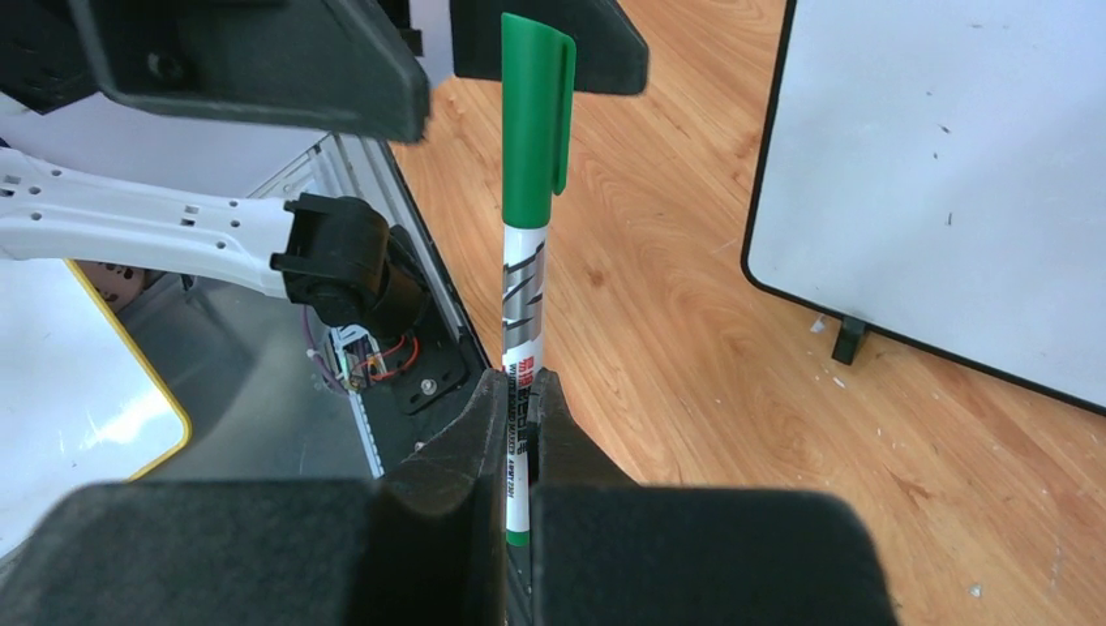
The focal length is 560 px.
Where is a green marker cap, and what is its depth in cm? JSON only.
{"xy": [539, 48], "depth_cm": 10.4}
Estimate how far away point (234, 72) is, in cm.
12.3
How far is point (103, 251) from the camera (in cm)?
38.1
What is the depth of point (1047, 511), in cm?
30.3
